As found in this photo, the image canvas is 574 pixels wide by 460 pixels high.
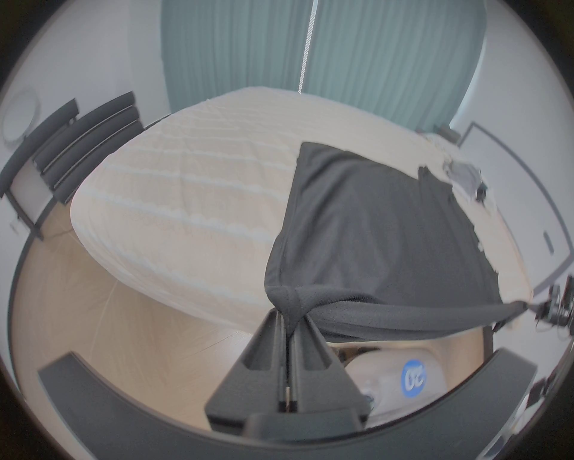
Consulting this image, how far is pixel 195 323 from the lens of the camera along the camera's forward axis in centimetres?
44.5

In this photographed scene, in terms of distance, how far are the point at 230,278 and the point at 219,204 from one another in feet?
0.336

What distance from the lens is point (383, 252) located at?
197 millimetres

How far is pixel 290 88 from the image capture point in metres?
1.186

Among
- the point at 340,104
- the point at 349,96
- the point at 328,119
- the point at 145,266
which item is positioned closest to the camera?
the point at 145,266

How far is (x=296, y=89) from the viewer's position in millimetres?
1188

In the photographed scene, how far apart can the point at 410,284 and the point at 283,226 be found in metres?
0.184

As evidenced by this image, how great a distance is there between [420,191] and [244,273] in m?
0.462

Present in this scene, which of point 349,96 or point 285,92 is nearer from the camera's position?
point 285,92

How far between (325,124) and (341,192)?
398mm

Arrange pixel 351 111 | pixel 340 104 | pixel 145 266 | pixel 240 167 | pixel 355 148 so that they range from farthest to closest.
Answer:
pixel 340 104 > pixel 351 111 > pixel 355 148 > pixel 240 167 > pixel 145 266

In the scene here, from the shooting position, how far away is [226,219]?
191 millimetres

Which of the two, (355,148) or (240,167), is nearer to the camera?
(240,167)

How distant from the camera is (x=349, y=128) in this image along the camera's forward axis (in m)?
0.508

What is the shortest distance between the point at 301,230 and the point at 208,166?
20.4 cm

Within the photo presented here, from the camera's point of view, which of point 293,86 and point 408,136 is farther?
point 293,86

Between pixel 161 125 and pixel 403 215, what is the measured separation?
26.42 inches

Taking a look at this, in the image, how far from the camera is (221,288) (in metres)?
0.159

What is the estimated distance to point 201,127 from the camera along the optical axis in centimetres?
35.5

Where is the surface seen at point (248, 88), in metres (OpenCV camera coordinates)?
(-0.273, -0.998, 0.843)

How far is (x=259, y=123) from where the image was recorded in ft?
1.319

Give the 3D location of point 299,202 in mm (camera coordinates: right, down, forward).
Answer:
(18, -41, 227)

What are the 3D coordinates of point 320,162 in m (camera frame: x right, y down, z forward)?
(0.064, -0.133, 0.286)
